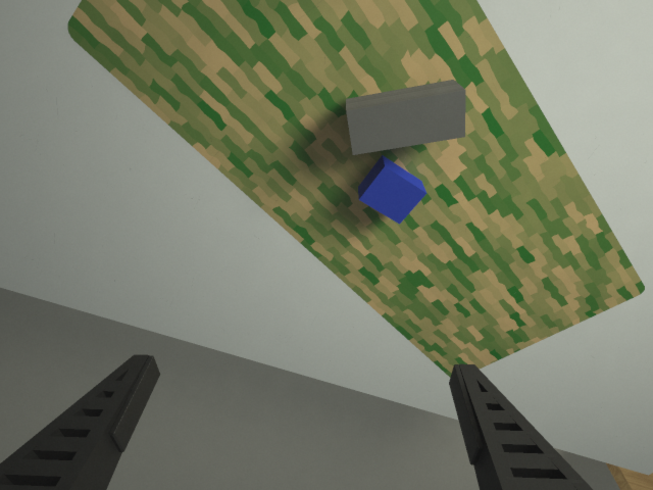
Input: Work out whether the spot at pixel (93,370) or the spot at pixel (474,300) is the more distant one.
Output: the spot at pixel (93,370)
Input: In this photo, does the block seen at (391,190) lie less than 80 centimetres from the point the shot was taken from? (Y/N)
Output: Y
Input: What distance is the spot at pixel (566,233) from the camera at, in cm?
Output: 44.9 centimetres
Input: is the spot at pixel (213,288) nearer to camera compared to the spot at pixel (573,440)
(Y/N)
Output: Y
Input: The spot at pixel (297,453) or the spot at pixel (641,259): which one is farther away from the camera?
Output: the spot at pixel (297,453)
